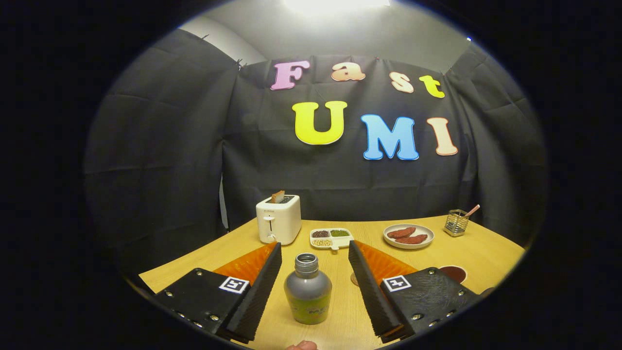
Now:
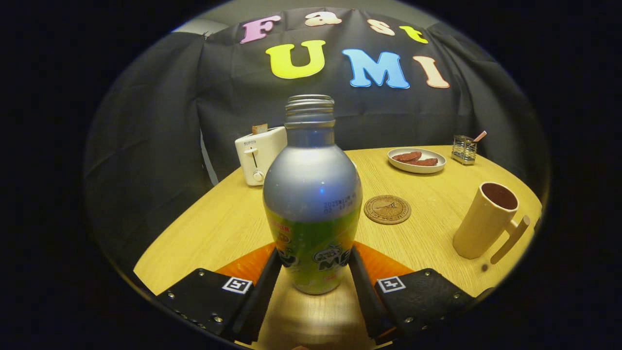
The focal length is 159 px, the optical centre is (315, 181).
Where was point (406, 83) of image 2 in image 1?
[415, 154]
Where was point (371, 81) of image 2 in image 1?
[382, 154]
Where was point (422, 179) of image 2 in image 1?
[408, 254]
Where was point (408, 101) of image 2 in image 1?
[415, 173]
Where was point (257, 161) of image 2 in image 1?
[273, 226]
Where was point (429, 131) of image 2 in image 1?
[430, 200]
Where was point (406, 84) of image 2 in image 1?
[415, 154]
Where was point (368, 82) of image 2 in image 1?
[380, 155]
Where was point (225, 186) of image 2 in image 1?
[238, 236]
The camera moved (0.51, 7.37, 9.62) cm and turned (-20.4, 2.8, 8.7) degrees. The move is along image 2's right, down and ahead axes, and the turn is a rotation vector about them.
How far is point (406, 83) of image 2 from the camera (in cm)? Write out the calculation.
Match in image 1: (415, 154)
Lens distortion: too large to triangulate
Depth by eye ≈ 58.6 cm
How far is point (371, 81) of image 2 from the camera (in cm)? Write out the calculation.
Match in image 1: (382, 154)
Lens distortion: too large to triangulate
Depth by eye ≈ 60.4 cm
